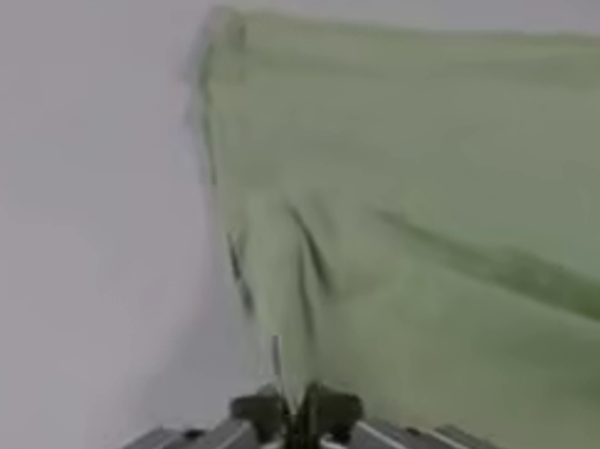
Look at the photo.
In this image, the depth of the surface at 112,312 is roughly 29.5cm.
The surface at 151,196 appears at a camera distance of 35.2cm.
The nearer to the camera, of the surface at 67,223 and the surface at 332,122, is the surface at 67,223.
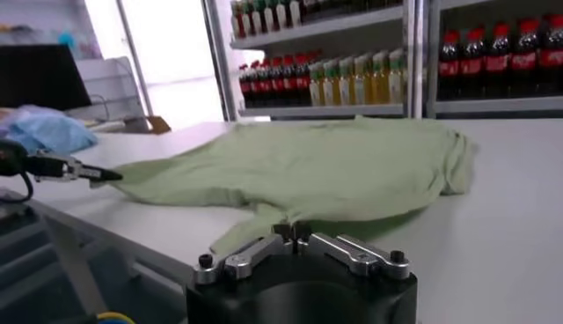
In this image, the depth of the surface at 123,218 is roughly 42.4cm.
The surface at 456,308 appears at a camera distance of 21.3cm.
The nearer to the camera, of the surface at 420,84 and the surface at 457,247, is the surface at 457,247.
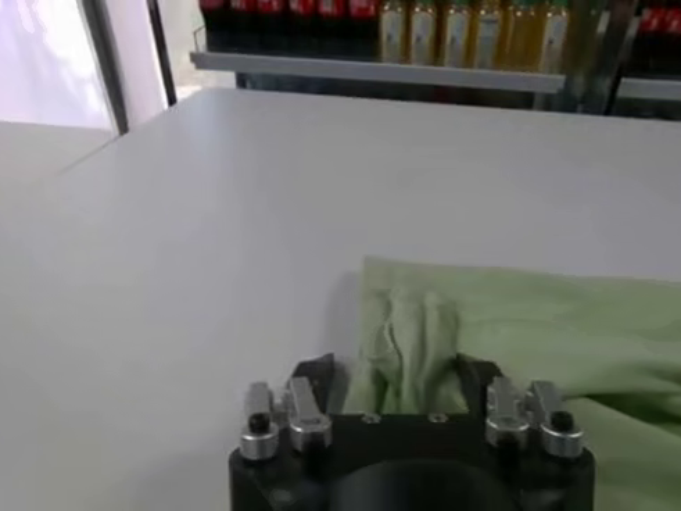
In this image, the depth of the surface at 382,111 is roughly 52.3cm.
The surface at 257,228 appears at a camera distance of 33.6cm.
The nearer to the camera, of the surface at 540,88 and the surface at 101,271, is the surface at 101,271.
